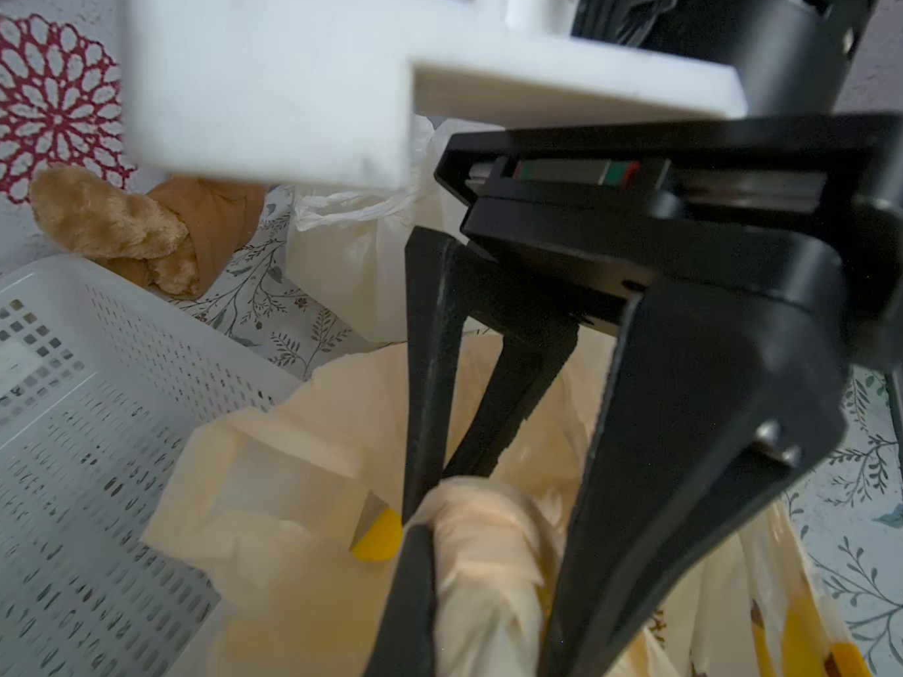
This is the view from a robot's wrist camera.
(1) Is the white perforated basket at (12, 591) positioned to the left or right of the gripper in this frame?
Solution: Left
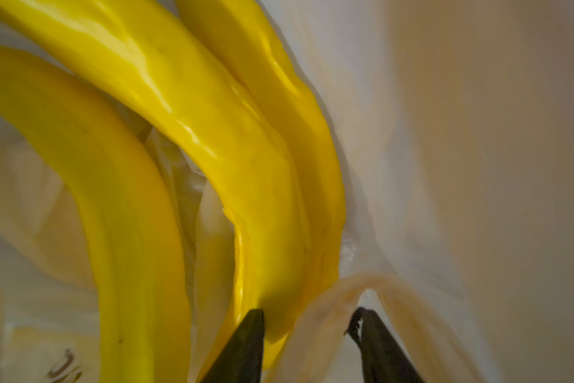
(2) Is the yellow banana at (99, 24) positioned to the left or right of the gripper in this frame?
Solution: Left
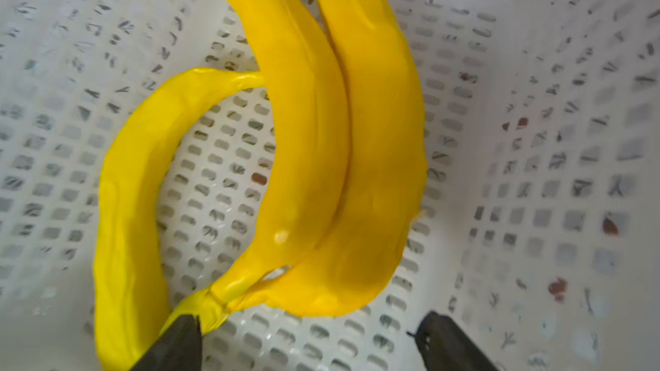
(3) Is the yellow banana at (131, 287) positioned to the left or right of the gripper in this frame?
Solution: Left
